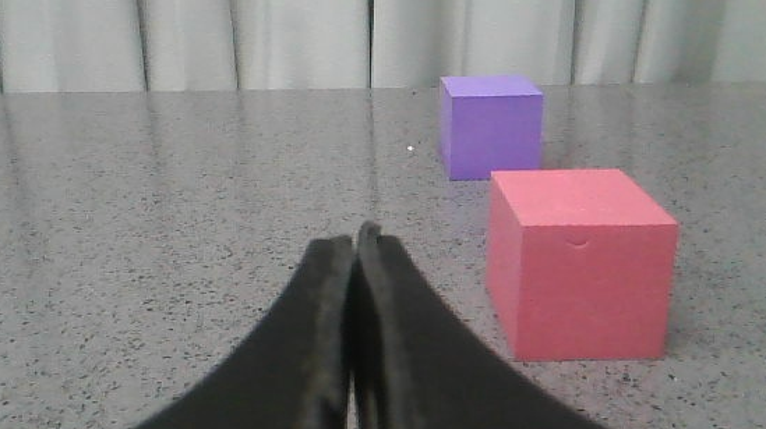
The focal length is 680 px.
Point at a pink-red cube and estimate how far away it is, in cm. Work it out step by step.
Position in the image: (582, 244)
Edge pixels: (582, 170), (582, 358)
Apparent size = 358 - 170 = 188 px
Actual size ≈ 8.0 cm
Distance = focal length · actual size / apparent size = 680 · 8.0 / 188 = 28.9 cm
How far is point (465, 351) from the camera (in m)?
0.08
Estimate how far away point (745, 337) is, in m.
0.29
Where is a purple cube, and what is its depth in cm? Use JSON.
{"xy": [493, 113], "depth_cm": 45.5}
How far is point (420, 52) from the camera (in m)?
0.73
